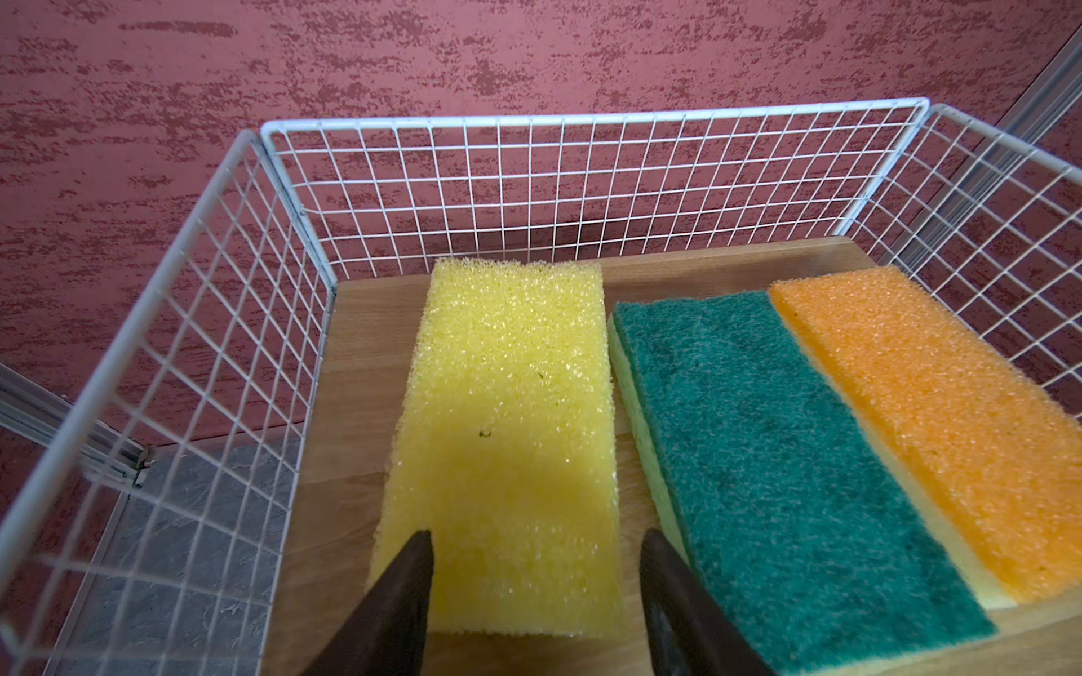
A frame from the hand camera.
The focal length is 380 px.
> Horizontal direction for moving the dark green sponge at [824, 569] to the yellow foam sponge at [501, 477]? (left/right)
left
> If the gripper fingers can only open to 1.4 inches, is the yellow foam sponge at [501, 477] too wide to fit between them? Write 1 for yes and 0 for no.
1
